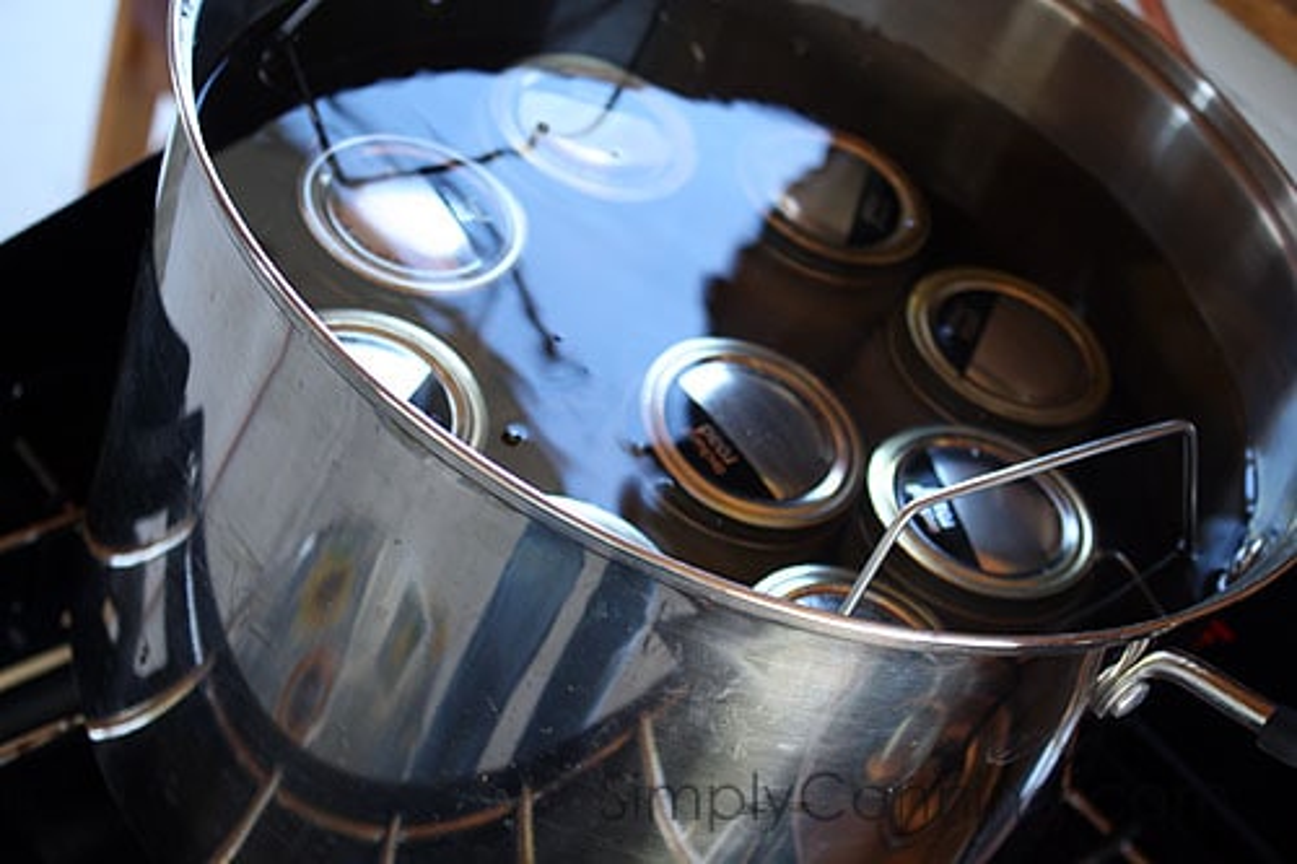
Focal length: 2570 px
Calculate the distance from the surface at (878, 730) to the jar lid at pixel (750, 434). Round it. 0.14 metres
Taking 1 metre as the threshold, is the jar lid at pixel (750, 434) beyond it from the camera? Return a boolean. False
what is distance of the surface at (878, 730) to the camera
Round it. 0.64 metres
